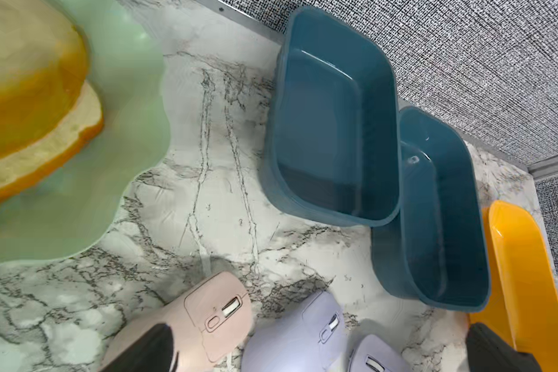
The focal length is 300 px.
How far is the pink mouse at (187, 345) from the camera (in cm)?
21.0
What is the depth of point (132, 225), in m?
0.246
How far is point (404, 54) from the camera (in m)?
0.470
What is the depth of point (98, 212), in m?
0.198
